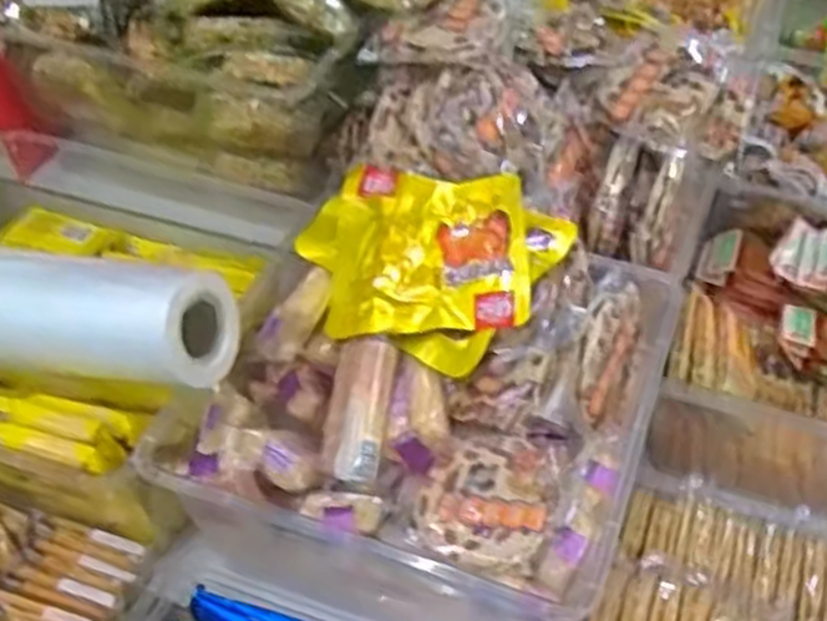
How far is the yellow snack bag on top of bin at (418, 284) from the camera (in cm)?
62.6
